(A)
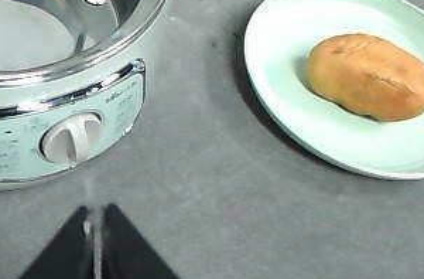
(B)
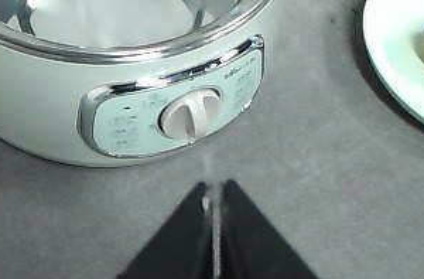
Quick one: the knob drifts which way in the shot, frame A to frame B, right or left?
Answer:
right
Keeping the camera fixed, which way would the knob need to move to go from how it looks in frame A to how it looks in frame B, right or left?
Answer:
right
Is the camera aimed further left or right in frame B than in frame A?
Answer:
left
